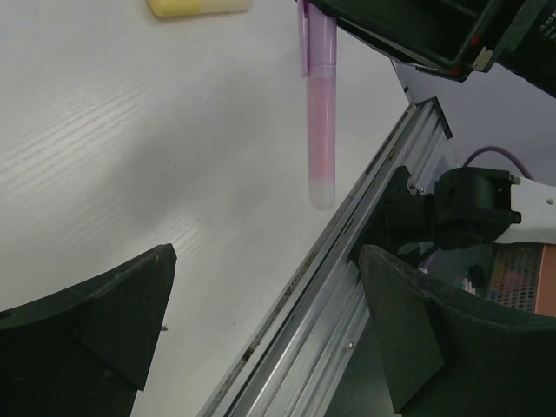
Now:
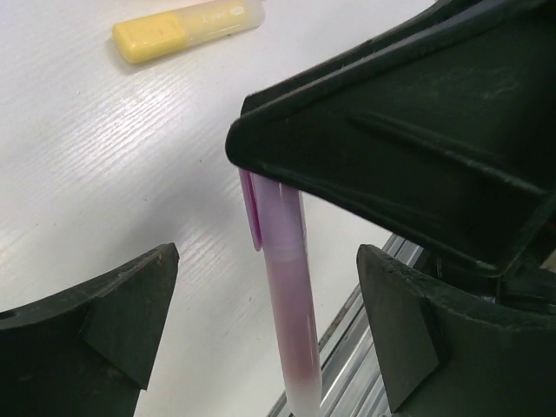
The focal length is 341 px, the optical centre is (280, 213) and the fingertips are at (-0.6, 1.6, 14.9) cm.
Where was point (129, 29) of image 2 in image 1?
out of view
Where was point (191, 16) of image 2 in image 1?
out of view
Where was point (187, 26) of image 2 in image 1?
out of view
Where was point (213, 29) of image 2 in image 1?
[219, 2]
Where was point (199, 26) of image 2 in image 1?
out of view
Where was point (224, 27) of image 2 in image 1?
[226, 3]
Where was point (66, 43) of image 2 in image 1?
out of view
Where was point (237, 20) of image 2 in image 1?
[235, 1]
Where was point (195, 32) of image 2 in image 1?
[207, 2]
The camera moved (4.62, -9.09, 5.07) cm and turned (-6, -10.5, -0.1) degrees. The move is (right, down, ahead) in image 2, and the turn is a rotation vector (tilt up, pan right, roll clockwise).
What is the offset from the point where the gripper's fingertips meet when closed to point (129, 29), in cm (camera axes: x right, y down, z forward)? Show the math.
Match in image 1: out of view, so can't triangulate
Estimated depth: about 20.5 cm
Right of the camera: about -9.2 cm
Down from the camera: about -11.2 cm
Offset = (right, down, depth) - fingertips = (-9.2, -11.2, 20.5) - (-0.6, 1.6, 14.9) = (-8.6, -12.8, 5.6) cm
Would closing now pinch that exact spot? no
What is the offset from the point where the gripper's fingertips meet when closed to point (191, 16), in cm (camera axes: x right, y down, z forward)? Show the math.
Match in image 1: out of view, so can't triangulate
Estimated depth: about 22.7 cm
Right of the camera = (x - centre x) * depth / focal length = (191 - 280) * 22.7 / 341 = -5.9 cm
Down from the camera = (y - centre y) * depth / focal length = (16 - 213) * 22.7 / 341 = -13.1 cm
Offset = (right, down, depth) - fingertips = (-5.9, -13.1, 22.7) - (-0.6, 1.6, 14.9) = (-5.3, -14.7, 7.8) cm
Would closing now pinch that exact spot? no
